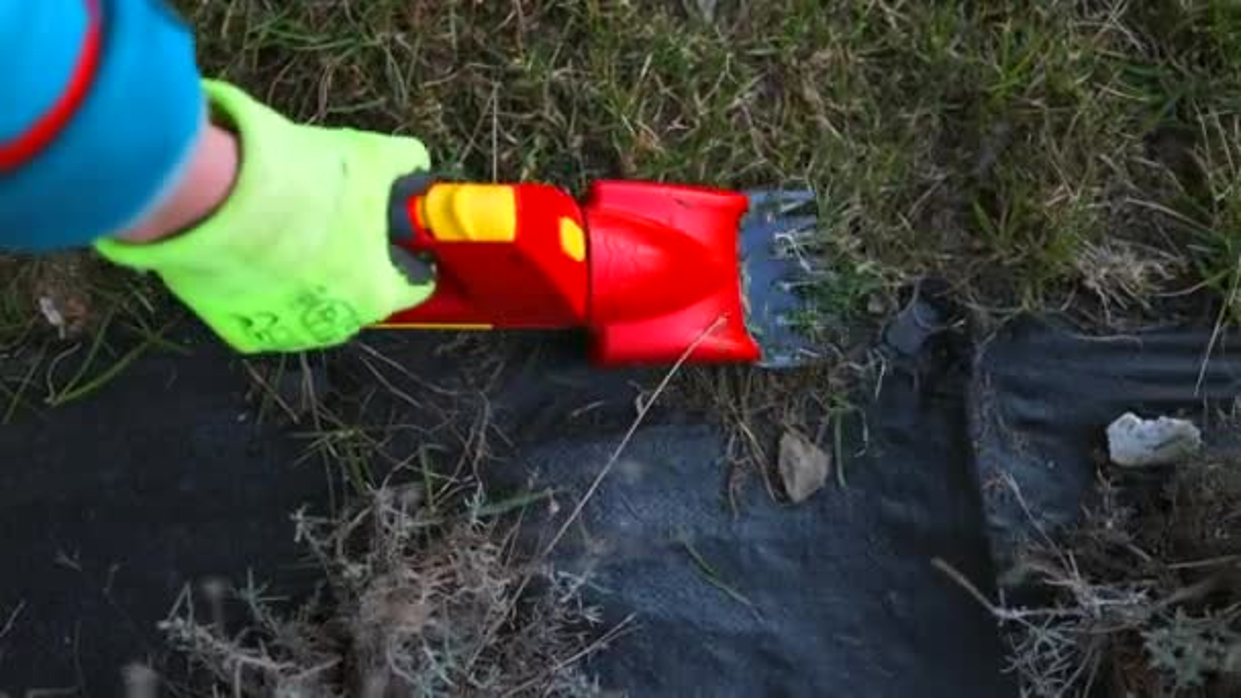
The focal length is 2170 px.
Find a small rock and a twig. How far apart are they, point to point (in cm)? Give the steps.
Small rock: pixel (1152, 439), depth ≈ 118.5 cm
Twig: pixel (629, 435), depth ≈ 118.4 cm
Offset in the image plane ≈ 28.5 cm
Depth offset = 118.5 - 118.4 = 0.1 cm
Straight-line distance = √(offset in the image plane² + depth offset²) = √(28.5² + 0.1²) = 28.5 cm
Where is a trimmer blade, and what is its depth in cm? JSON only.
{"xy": [776, 274], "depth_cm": 119.5}
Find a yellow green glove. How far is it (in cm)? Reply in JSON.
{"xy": [288, 235], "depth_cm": 96.8}
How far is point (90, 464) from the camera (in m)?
1.162
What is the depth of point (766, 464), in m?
1.194
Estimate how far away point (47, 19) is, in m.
0.845
